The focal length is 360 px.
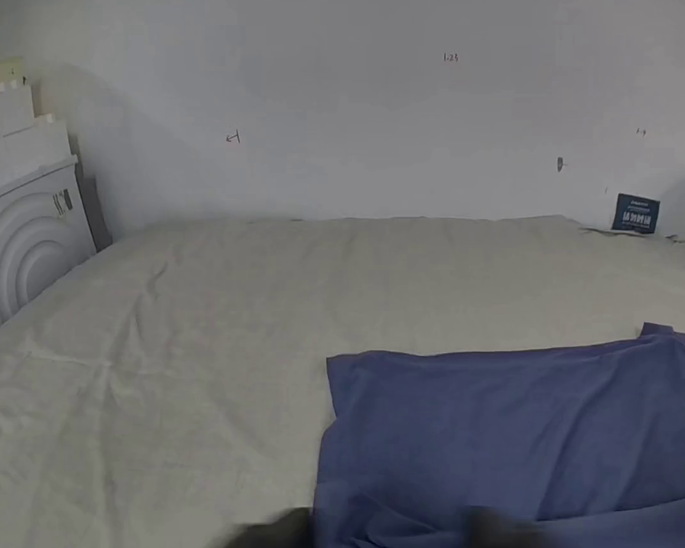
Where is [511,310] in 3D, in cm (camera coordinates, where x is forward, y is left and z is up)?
(50.4, -25.2, -4.8)

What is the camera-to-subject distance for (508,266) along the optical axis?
25.71 inches

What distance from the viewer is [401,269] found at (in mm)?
663

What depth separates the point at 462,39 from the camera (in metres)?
0.854

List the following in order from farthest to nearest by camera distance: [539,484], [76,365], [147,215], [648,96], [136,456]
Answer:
[147,215], [648,96], [76,365], [136,456], [539,484]

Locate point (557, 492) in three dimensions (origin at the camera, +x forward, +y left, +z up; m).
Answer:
(0.232, -0.184, -0.182)

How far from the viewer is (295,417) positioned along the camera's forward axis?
1.155 feet

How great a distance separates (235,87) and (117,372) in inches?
35.42

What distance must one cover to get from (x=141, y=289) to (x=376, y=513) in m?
0.656

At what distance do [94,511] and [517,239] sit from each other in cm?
91.6

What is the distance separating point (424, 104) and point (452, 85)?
96 millimetres

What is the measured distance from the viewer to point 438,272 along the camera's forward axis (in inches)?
25.19

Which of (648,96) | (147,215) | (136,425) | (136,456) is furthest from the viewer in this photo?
(147,215)

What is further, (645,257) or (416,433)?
(645,257)

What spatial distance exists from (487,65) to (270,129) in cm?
64.2

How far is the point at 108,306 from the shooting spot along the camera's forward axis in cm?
64.3

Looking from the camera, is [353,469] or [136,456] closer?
[353,469]

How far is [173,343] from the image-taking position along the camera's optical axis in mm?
498

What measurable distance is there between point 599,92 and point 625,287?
2.181ft

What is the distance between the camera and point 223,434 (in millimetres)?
339

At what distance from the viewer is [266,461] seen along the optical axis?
0.999 ft

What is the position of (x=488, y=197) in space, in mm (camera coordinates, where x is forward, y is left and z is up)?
(1020, -423, 242)
